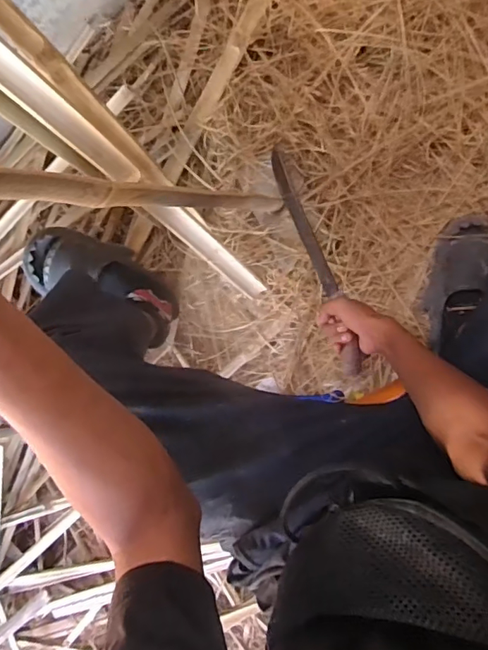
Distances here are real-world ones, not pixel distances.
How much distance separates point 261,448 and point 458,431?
20.4 centimetres

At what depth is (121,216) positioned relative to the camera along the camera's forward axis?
3.084 ft

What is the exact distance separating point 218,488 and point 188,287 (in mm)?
515

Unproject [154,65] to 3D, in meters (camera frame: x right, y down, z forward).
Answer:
(-0.158, -0.460, 0.890)

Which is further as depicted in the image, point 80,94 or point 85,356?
point 80,94

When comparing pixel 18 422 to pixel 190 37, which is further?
pixel 190 37

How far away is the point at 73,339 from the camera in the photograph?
19.41 inches

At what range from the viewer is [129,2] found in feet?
2.889

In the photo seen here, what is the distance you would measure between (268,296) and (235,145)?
270mm

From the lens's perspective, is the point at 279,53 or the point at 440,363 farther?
the point at 279,53

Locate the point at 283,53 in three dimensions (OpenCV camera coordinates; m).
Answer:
(0.067, -0.454, 0.840)

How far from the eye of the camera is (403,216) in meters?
0.865

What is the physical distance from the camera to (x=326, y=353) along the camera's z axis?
928 millimetres

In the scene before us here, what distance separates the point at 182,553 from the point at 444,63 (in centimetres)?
77.2

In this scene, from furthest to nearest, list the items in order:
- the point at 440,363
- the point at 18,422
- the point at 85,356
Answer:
the point at 440,363 > the point at 85,356 > the point at 18,422

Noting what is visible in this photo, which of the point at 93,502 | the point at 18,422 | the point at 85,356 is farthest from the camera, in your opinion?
the point at 85,356

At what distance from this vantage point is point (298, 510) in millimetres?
532

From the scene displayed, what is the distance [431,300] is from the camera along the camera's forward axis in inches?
34.52

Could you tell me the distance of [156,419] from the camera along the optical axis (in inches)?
20.58

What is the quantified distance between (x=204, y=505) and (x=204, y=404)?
0.110 meters

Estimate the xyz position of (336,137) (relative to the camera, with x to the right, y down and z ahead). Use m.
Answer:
(0.154, -0.311, 0.833)

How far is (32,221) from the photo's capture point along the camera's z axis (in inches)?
37.66

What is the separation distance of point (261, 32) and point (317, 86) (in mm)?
132
